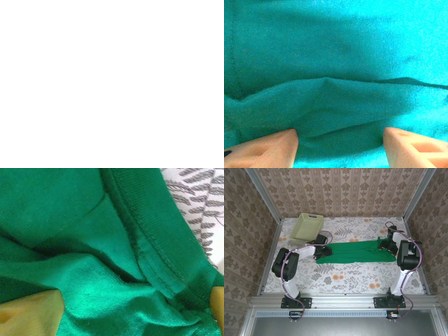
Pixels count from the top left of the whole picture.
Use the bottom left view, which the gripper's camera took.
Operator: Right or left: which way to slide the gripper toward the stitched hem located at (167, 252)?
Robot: right
